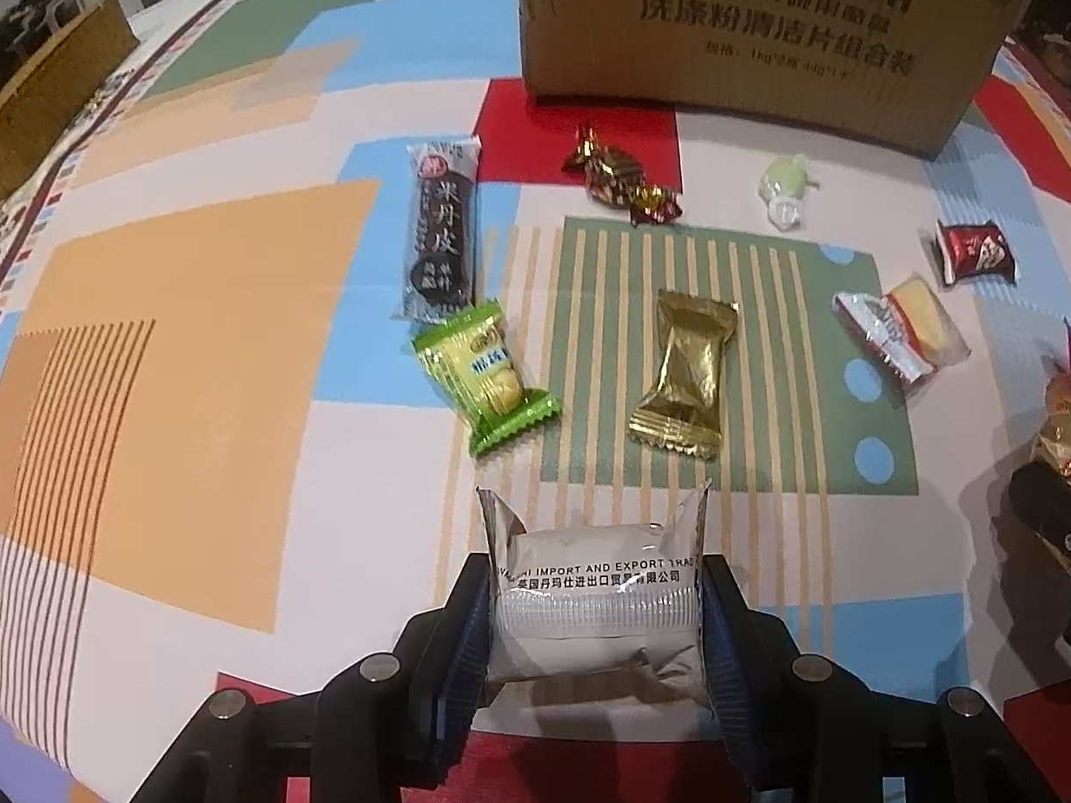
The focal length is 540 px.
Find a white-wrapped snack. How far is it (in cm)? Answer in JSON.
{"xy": [584, 600], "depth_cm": 9.8}
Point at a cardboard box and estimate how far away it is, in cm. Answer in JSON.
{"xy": [849, 31], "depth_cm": 17.0}
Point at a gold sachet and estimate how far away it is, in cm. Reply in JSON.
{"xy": [680, 412], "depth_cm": 16.6}
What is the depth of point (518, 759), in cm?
13.2
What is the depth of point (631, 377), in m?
0.178
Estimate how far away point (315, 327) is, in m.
0.181
